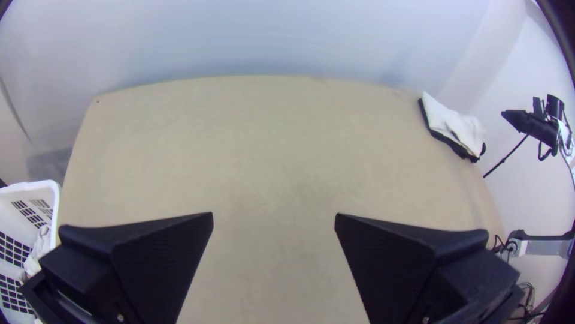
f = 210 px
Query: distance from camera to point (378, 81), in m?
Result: 0.658 meters
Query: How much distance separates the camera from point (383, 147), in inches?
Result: 16.3 inches
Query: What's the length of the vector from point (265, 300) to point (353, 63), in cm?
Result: 65.2 centimeters
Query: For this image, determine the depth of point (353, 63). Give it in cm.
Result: 56.1 centimeters
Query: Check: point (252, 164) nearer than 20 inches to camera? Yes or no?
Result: Yes
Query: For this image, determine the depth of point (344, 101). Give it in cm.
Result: 48.1 centimeters
